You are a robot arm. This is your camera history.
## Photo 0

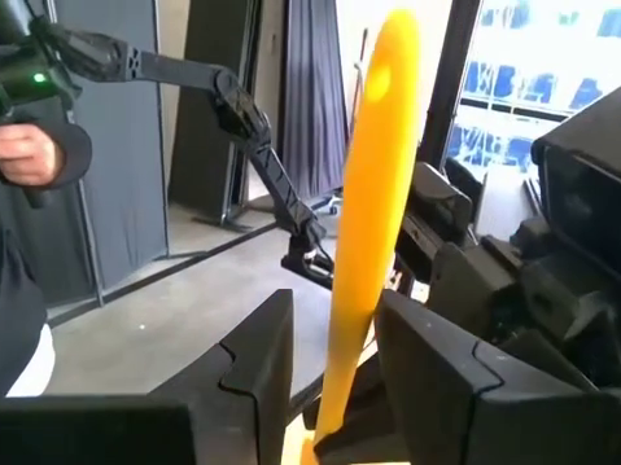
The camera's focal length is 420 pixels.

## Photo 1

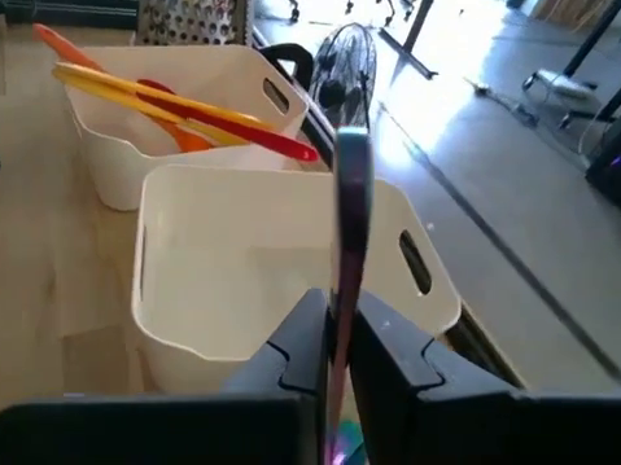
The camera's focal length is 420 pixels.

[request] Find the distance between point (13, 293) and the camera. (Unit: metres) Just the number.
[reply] 0.28
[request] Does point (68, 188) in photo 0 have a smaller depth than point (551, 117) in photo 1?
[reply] yes
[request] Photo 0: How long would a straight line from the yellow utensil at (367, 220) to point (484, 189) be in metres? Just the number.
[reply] 1.41
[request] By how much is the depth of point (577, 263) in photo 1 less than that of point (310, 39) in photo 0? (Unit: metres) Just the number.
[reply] 1.00
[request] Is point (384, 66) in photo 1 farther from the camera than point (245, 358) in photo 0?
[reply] yes
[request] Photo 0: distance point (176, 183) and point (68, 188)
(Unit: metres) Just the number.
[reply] 1.41
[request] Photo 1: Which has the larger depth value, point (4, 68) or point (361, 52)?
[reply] point (361, 52)
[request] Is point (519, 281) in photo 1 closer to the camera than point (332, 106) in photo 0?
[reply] yes
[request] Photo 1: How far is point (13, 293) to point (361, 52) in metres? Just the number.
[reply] 1.80
